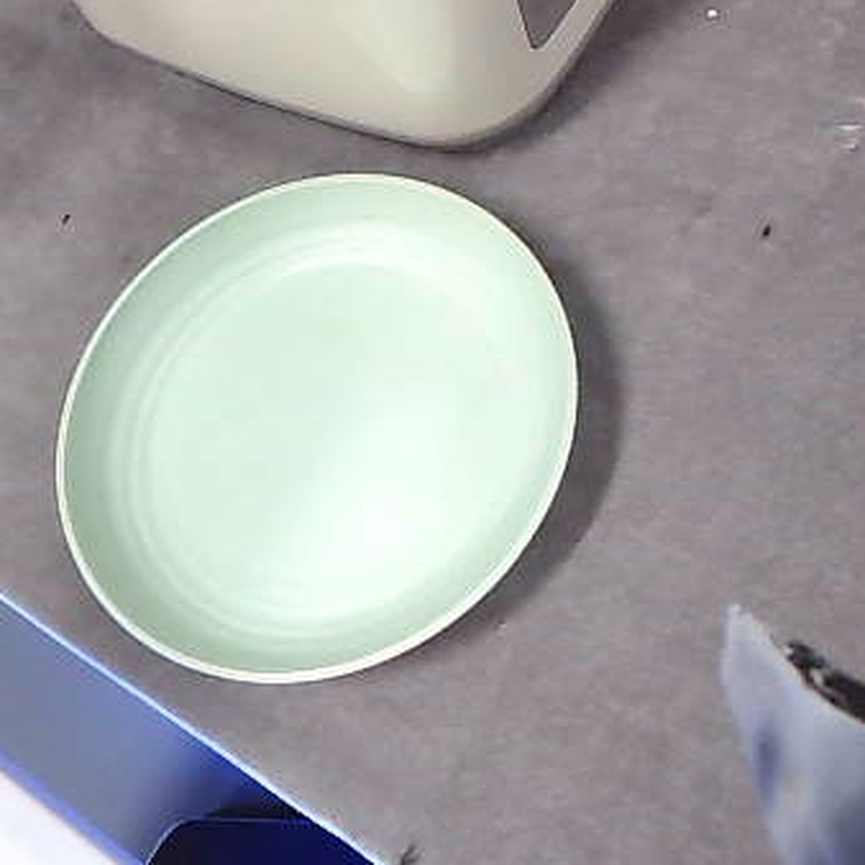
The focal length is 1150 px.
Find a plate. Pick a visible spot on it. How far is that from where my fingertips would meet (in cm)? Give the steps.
Where the fingertips would meet: pixel (341, 659), depth ≈ 13.4 cm
Plate: pixel (318, 413), depth ≈ 43.6 cm
Ahead = object depth - fingertip depth = 43.6 - 13.4 = 30.2 cm
Right of the fingertips ≈ -0.9 cm
Down from the fingertips ≈ -3.5 cm
Distance = √(ahead² + right² + down²) = √(30.2² + (-0.9)² + (-3.5)²) = 30.4 cm
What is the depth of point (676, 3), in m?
0.45
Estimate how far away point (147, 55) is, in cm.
52.0
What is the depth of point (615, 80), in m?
0.45
